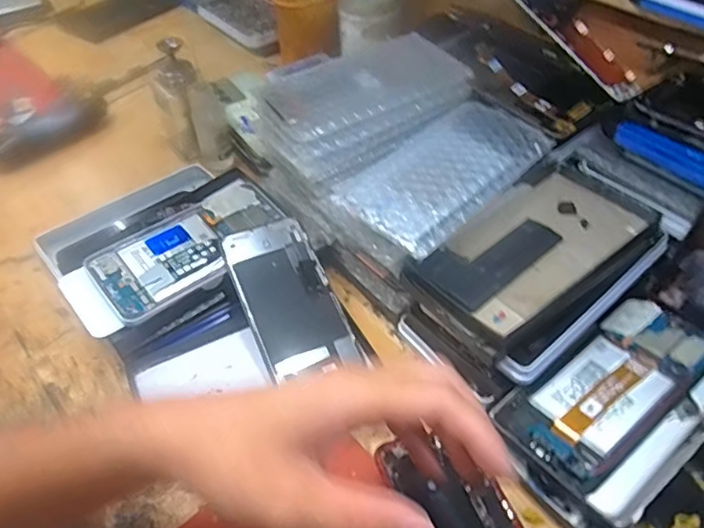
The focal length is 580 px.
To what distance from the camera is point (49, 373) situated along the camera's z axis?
1.452 ft

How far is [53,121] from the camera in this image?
26.58 inches

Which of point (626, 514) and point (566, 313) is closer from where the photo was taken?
point (626, 514)

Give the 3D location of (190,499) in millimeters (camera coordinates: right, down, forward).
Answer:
(-107, 156, 381)

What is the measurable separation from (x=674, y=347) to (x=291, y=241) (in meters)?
0.295

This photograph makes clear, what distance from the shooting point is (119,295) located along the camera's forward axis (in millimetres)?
439

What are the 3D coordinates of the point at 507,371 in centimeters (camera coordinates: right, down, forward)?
(10.3, 7.1, 38.3)

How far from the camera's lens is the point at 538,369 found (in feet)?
1.258

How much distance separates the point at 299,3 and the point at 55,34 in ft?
1.379

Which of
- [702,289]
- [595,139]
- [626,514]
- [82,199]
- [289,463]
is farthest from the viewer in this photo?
[82,199]

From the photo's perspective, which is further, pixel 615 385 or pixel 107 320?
pixel 107 320

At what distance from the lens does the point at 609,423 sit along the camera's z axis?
0.369 meters

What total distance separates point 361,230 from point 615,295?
190mm

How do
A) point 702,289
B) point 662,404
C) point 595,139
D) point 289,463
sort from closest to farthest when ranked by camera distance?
point 289,463 → point 662,404 → point 702,289 → point 595,139

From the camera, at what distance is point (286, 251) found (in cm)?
47.0

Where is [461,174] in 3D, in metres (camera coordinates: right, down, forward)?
(0.082, -0.068, 0.432)

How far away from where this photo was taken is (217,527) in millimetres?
359

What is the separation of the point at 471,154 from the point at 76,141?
0.478 m

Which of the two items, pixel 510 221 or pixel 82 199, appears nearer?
pixel 510 221

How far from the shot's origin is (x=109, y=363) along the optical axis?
0.460 meters

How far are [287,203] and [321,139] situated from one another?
0.299ft

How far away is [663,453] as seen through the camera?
0.360 metres

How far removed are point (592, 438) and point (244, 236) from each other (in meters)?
0.295
